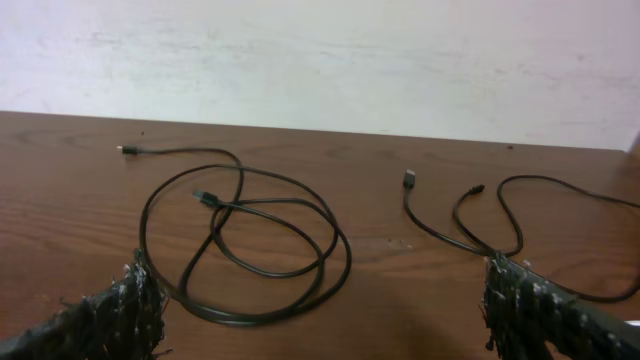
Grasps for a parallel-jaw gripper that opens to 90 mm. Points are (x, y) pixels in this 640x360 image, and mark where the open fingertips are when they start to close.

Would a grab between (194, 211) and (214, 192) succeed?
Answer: Yes

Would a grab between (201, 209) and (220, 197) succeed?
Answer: Yes

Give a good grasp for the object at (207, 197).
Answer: [[190, 209], [225, 194]]

